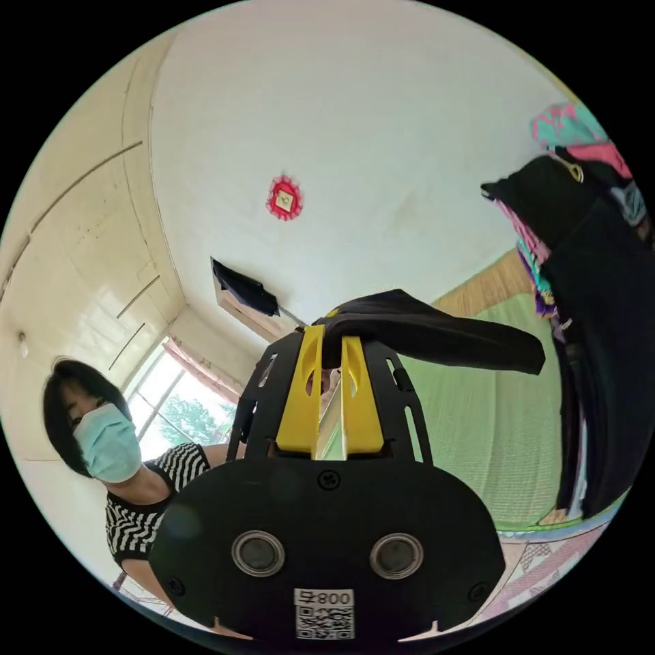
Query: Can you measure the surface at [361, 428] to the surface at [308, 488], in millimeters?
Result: 29
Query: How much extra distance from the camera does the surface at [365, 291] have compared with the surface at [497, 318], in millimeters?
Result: 707
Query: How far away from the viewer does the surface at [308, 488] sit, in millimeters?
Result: 43
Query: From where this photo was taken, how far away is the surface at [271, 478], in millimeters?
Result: 44
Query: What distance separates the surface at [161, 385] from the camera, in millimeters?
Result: 2858
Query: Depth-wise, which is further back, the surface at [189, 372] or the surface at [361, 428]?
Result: surface at [189, 372]
